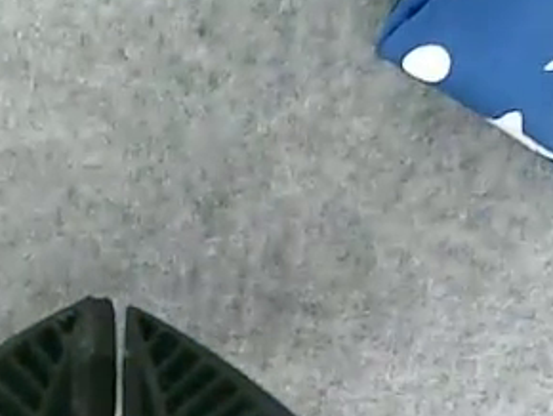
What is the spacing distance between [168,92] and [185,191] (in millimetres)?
27

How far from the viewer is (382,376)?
0.839ft

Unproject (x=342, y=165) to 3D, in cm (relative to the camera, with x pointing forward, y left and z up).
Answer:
(22.6, -1.7, 1.1)

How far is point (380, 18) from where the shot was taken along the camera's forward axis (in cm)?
21.1

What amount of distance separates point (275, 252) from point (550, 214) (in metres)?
0.07

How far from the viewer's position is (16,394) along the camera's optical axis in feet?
0.36

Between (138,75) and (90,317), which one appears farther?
(138,75)

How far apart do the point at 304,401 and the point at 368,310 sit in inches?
1.36

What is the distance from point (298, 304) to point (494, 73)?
0.268ft

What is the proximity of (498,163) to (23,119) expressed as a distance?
121mm

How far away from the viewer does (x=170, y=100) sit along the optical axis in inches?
8.35

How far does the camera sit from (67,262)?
22.7 cm

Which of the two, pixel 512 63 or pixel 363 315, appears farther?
pixel 363 315

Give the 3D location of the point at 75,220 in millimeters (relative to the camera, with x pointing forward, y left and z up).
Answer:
(222, 52, -3)

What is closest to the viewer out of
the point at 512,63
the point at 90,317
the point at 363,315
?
the point at 90,317

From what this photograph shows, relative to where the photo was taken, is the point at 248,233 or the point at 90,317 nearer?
the point at 90,317

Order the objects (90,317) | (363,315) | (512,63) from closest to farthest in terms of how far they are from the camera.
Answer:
(90,317), (512,63), (363,315)

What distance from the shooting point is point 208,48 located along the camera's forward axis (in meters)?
0.21

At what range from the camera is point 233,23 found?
207 mm

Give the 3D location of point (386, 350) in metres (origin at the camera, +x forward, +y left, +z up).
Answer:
(0.252, -0.030, -0.040)

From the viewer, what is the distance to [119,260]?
0.23 metres

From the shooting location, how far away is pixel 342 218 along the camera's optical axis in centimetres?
23.3
